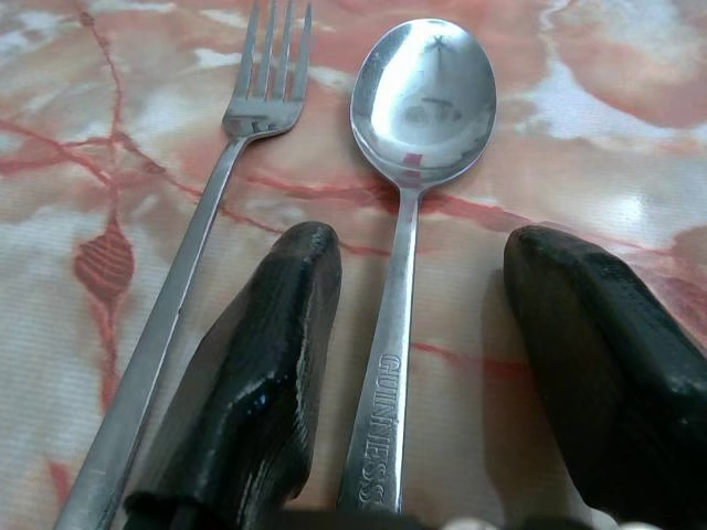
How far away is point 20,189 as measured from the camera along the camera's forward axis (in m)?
0.126

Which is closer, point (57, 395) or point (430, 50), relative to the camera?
point (57, 395)

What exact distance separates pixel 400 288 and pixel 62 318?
7.7 cm

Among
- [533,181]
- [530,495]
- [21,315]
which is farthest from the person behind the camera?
[533,181]

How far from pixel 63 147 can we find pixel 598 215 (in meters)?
0.155

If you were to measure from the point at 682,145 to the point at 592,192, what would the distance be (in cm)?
3.7

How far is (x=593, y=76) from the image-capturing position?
0.151 m

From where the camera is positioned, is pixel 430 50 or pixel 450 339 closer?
pixel 450 339

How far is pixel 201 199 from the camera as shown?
0.384ft

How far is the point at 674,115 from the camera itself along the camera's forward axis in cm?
13.9

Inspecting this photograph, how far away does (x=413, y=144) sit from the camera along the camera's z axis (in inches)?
4.97

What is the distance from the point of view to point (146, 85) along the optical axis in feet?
0.502

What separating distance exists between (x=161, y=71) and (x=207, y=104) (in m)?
0.028

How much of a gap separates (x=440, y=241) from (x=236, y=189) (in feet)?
0.189

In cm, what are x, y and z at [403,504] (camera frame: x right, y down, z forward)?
(0.9, 4.2, 7.9)

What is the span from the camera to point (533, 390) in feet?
0.290

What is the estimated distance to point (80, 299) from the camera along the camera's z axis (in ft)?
0.341

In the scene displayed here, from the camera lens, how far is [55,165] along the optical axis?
132 mm

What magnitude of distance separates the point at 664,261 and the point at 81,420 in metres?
0.134

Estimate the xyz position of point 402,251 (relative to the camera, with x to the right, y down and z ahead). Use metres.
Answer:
(0.012, -0.003, 0.111)

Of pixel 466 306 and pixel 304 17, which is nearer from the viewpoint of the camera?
pixel 466 306

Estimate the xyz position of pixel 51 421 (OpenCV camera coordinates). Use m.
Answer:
(-0.060, 0.031, 0.088)

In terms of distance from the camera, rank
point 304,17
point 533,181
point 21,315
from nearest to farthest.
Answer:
point 21,315
point 533,181
point 304,17
